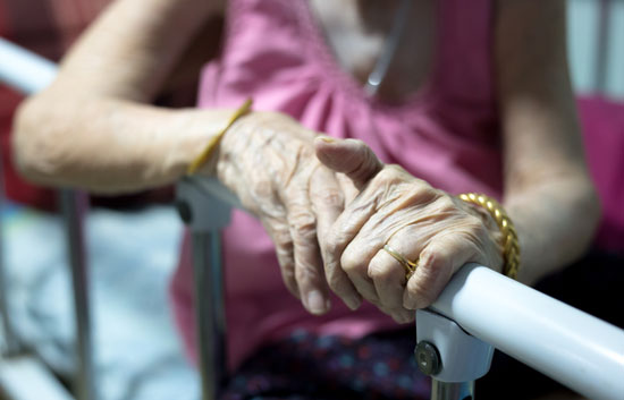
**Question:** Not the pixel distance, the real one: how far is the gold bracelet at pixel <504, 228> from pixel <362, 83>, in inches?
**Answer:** 11.9 in.

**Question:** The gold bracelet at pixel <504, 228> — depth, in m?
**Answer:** 0.744 m.

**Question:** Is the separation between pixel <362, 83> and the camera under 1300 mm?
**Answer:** Yes.

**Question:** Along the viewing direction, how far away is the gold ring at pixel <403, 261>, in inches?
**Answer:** 26.6 in.

